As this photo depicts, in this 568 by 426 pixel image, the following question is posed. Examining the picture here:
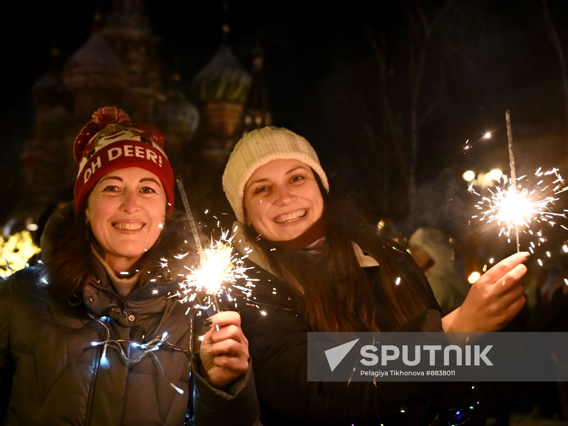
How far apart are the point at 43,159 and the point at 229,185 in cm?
4289

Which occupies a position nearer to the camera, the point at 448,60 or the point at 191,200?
the point at 191,200

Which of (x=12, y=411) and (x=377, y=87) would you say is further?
(x=377, y=87)

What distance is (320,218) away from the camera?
2961 mm

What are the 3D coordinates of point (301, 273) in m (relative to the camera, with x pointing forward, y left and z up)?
(2.78, -0.08, -0.29)

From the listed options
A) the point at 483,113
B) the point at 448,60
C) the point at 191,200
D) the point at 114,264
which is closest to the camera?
the point at 114,264

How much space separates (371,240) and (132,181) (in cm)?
125

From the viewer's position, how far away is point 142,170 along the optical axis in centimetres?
276

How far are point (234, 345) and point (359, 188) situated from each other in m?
1.88

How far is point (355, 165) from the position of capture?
742 inches

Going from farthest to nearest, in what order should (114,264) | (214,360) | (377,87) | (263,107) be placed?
(263,107)
(377,87)
(114,264)
(214,360)

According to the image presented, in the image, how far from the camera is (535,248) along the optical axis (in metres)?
4.93

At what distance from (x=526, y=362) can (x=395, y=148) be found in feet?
37.8

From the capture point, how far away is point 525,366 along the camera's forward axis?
4752mm

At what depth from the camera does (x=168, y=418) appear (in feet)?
8.17

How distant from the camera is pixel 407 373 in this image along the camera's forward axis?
234 centimetres

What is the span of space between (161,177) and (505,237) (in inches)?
88.0

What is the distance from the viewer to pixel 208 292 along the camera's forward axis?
2.49m

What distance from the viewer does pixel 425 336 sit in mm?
2279

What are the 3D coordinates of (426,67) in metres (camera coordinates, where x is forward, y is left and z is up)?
(15.64, -3.84, 3.94)

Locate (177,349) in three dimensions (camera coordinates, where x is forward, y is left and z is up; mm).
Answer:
(2578, 475, -606)

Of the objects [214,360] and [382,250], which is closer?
[214,360]

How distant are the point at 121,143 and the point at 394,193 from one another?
11.5 metres
